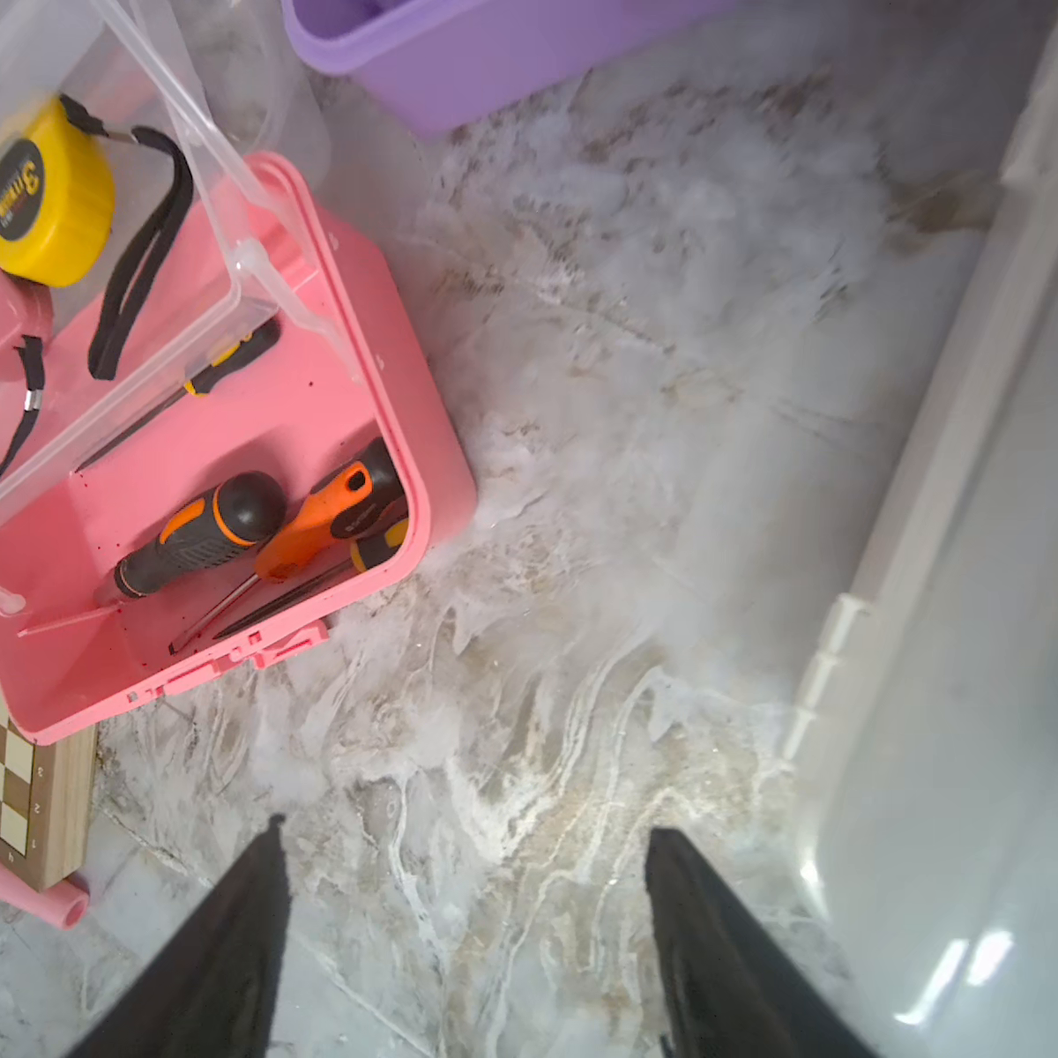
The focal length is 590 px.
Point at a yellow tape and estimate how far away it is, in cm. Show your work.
Position in the image: (41, 197)
Edges: (5, 271), (101, 128)
Span in the image = sqrt((101 - 5)^2 + (271 - 128)^2) = 172 px
Physical span: about 6.3 cm
Distance = focal length * physical span / span in the image = 590 * 6.3 / 172 = 21.6 cm
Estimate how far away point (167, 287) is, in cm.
23.0
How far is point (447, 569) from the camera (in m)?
0.28
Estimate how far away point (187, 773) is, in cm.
36.8
